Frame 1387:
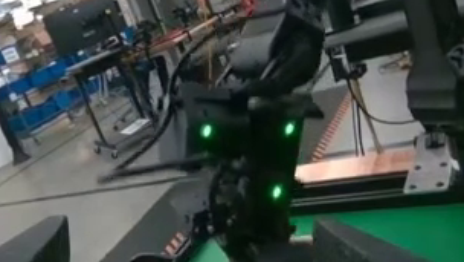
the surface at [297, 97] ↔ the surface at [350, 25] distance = 0.7 metres
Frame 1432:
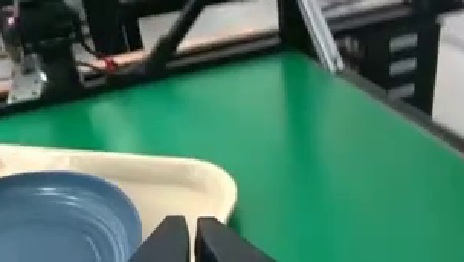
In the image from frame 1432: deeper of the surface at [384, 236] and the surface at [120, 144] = the surface at [120, 144]
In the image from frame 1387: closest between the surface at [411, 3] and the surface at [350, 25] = the surface at [411, 3]
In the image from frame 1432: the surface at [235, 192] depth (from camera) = 0.5 metres
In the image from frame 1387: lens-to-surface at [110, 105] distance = 5.1 metres
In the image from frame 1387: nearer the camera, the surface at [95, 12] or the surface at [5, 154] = the surface at [95, 12]
